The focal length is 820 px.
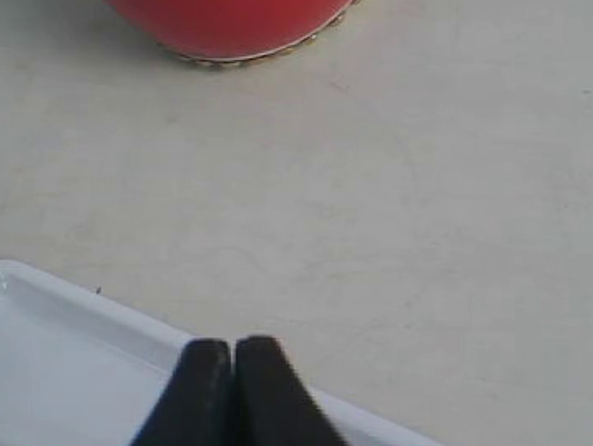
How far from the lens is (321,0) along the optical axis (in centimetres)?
32.5

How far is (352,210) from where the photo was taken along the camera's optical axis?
0.32 metres

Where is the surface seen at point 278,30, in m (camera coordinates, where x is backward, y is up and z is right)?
(-0.329, 0.078, -0.007)

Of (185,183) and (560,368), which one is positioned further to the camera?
(185,183)

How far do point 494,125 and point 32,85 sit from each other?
21.5cm

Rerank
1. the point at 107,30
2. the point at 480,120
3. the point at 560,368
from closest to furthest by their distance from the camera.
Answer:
the point at 560,368, the point at 480,120, the point at 107,30

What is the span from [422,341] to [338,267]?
0.135ft

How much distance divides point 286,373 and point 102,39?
1.034 ft

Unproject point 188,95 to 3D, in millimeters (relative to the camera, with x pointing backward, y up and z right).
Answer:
(-360, 57, -48)

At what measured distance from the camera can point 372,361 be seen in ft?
0.97

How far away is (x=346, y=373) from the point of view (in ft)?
0.97

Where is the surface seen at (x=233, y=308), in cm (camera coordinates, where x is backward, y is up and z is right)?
(-31.6, -3.3, -2.4)

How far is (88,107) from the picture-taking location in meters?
0.37

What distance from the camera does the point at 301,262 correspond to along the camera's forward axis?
1.038ft

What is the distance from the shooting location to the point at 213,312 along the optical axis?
31.7 centimetres

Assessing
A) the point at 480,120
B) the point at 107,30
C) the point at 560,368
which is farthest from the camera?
the point at 107,30

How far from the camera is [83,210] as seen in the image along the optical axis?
1.149ft

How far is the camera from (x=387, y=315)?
30.1cm

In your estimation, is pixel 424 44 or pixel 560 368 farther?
pixel 424 44

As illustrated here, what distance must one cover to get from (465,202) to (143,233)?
13.0 cm

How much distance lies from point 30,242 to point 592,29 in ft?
0.80

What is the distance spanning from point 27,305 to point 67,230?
36 millimetres

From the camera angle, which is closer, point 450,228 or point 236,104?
point 450,228
